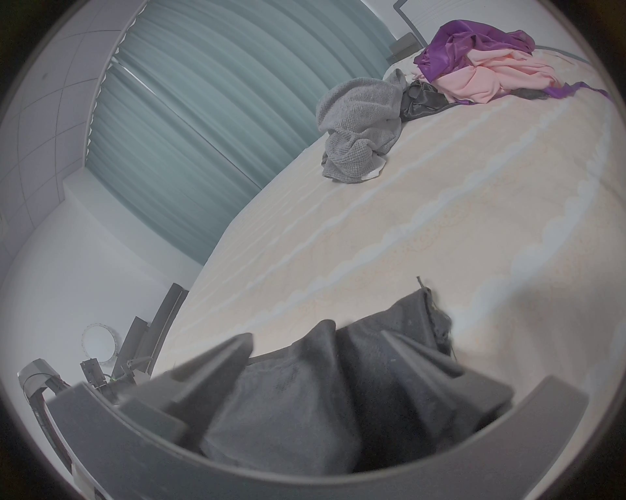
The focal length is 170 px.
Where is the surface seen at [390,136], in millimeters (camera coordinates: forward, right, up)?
(222, 123, 179)

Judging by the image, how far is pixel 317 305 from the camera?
139mm

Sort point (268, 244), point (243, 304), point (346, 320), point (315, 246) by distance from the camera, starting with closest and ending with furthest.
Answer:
point (346, 320), point (315, 246), point (243, 304), point (268, 244)

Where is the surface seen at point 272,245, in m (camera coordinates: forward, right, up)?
(0.298, -0.072, 0.009)

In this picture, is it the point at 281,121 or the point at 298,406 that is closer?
the point at 298,406

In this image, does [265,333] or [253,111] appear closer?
[265,333]

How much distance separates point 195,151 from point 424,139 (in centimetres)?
177.6

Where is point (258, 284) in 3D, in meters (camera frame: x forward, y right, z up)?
(0.244, -0.082, -0.051)

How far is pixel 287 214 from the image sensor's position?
0.34 m

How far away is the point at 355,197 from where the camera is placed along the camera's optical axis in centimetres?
20.1

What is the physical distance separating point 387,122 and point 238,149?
1437mm

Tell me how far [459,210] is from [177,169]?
6.722 feet

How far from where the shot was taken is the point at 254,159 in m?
1.32

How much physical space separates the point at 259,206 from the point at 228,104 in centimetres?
107.3

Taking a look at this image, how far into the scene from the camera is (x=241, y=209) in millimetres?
1652

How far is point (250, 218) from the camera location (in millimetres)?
685

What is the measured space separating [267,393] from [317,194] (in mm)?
288

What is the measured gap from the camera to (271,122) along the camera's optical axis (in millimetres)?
1113

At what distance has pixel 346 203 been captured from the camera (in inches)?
8.17

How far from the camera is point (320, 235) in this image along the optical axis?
0.665 ft

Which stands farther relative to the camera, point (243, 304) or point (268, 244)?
point (268, 244)

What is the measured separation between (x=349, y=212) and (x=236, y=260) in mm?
342

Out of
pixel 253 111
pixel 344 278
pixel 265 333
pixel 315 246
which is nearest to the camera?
pixel 344 278
